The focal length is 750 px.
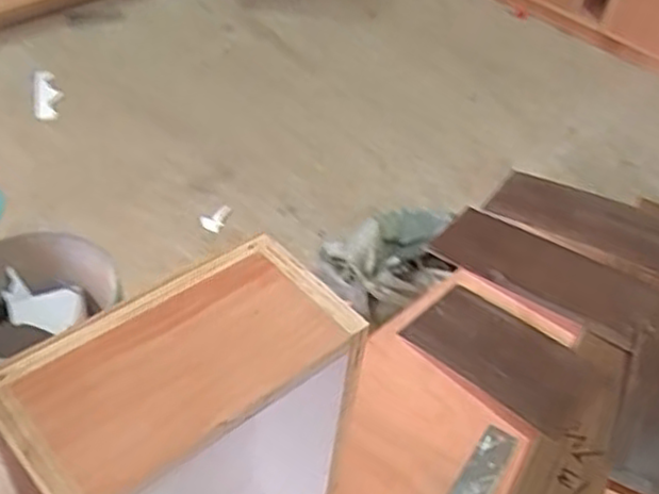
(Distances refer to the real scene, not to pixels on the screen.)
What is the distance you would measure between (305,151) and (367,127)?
202 mm

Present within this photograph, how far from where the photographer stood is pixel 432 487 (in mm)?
968

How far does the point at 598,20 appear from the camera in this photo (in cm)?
259.3

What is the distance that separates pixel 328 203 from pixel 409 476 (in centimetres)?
111.5

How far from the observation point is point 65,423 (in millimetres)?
502

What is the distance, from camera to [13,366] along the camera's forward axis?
1.726 feet

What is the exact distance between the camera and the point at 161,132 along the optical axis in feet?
7.42

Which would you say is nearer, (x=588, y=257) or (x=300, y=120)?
(x=588, y=257)

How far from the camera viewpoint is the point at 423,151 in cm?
218.4

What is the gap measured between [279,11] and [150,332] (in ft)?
7.94

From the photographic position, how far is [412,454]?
3.277 feet

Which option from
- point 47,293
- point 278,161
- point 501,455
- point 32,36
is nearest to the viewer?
point 501,455

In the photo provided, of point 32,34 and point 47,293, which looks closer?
point 47,293

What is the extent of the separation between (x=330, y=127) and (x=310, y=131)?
0.07 meters

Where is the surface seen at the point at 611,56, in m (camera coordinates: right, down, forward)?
(0.965, -0.650, 2.563)

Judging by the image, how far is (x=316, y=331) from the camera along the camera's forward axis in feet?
1.90

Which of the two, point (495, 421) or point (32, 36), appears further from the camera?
point (32, 36)

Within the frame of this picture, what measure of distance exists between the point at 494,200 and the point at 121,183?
1.08 m

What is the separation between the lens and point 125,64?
101.36 inches

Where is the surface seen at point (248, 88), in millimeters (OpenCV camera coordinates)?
(-277, -541, 2554)

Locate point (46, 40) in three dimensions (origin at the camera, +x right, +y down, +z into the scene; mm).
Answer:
(-963, -701, 2533)

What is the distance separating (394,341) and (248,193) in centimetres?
103.3

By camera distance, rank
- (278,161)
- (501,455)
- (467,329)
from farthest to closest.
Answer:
(278,161) → (467,329) → (501,455)
